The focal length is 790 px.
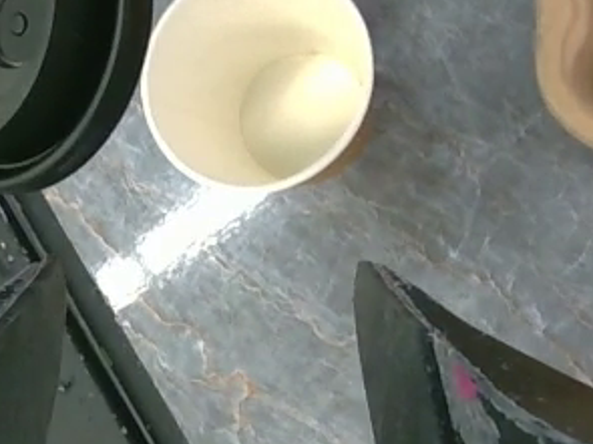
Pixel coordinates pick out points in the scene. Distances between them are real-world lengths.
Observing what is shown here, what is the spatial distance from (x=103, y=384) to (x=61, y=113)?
25.5 centimetres

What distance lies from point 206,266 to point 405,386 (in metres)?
0.277

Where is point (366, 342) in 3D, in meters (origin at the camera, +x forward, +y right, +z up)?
(0.138, 0.012, -0.021)

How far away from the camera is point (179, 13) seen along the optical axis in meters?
0.297

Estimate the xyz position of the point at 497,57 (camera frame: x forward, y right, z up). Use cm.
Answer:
(35.6, 8.9, 7.4)

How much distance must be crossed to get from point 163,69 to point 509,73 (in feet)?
0.508

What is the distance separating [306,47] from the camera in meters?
0.364

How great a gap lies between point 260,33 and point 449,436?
0.271m

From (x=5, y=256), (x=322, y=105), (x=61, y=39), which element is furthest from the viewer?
(x=5, y=256)

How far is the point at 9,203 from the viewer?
1.372ft

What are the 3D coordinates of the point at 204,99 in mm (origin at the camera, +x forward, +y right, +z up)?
(335, -40, 53)

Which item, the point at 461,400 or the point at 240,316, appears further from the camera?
the point at 240,316

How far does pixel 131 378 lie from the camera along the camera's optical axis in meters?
0.393

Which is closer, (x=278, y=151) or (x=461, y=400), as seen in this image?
(x=461, y=400)

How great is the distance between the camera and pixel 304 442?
36.7 centimetres

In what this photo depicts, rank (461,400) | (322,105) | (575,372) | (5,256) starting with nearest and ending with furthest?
(461,400)
(575,372)
(322,105)
(5,256)

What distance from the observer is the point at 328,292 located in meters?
0.368

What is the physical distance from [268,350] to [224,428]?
1.70 inches

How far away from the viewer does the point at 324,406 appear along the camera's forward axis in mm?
366

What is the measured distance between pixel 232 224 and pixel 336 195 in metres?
0.053

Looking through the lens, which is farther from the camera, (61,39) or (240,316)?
(240,316)

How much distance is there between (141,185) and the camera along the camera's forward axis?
15.51 inches

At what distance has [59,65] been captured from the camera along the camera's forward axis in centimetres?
16.0
